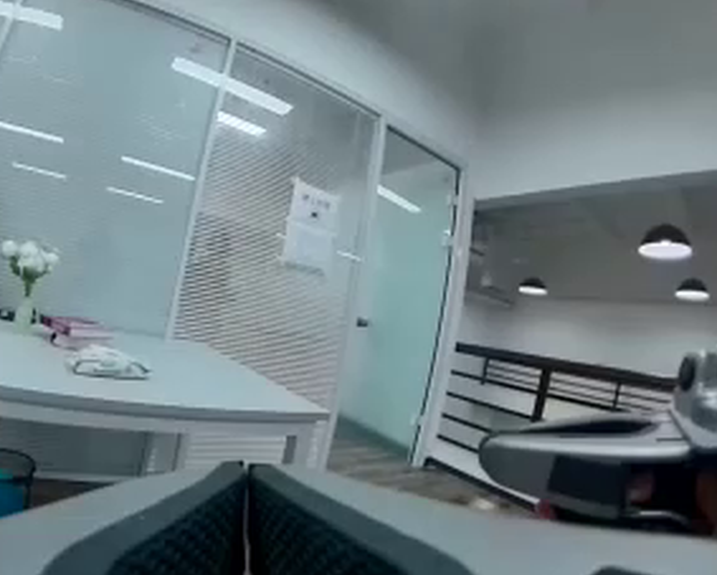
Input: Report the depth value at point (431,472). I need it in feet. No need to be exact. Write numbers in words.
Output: ten feet
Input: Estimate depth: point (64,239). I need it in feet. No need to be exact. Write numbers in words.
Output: four feet
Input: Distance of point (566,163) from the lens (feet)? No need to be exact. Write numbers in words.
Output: nine feet
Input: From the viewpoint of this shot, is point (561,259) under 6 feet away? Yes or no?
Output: no
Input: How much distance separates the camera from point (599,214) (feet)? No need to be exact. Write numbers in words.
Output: eleven feet
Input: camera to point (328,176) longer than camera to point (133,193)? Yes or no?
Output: yes
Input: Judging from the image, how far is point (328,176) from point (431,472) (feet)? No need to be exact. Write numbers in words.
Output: eight feet
